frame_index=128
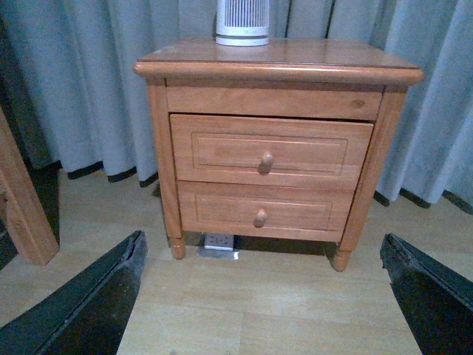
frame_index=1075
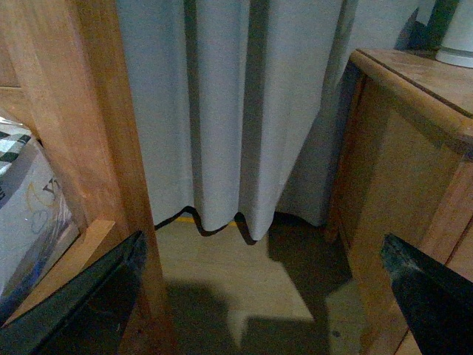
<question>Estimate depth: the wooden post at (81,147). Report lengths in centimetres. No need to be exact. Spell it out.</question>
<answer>twenty-nine centimetres</answer>
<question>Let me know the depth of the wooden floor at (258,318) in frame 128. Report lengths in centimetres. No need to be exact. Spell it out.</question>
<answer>sixty-three centimetres</answer>
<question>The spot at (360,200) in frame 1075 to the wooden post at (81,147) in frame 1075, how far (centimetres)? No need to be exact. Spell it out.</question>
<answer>fifty centimetres</answer>
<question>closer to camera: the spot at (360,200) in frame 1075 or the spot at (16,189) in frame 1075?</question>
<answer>the spot at (16,189) in frame 1075</answer>
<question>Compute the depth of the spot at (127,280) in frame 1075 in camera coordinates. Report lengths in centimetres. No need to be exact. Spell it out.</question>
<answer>nine centimetres</answer>
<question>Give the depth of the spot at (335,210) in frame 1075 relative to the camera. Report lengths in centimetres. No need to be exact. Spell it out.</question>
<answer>seventy-nine centimetres</answer>
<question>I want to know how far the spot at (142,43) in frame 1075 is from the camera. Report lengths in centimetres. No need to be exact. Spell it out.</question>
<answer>fifty-seven centimetres</answer>
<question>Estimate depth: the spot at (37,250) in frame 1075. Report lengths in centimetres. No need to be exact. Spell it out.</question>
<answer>twenty-seven centimetres</answer>
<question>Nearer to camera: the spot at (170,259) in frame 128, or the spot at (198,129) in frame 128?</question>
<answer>the spot at (198,129) in frame 128</answer>
